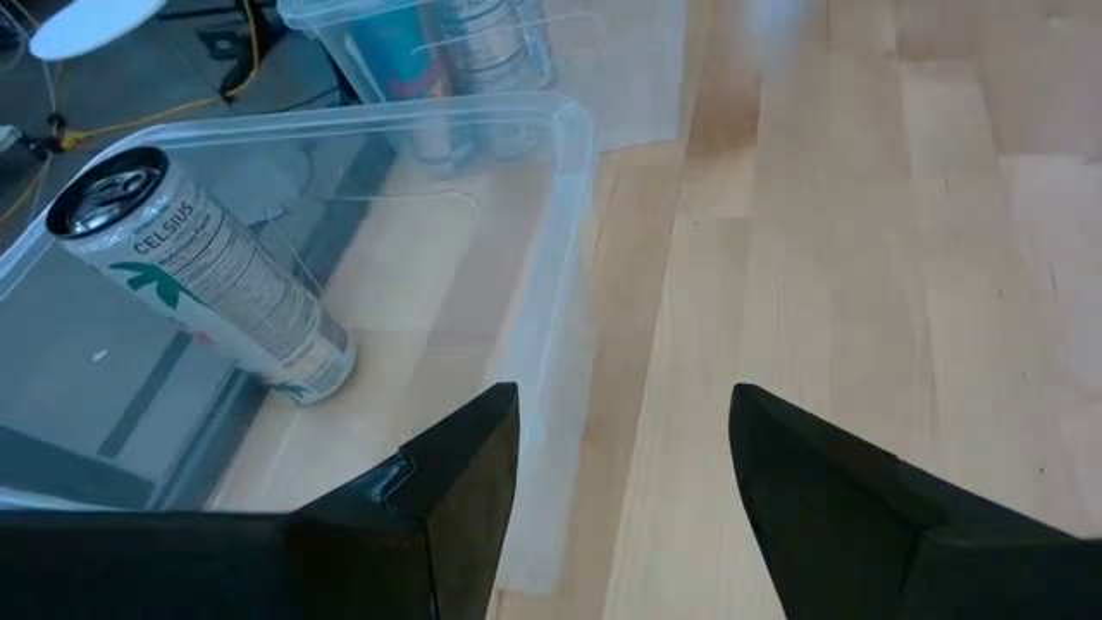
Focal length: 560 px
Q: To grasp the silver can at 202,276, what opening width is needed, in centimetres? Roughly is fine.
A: Approximately 5cm.
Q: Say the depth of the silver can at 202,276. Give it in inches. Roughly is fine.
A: It's 10in away.
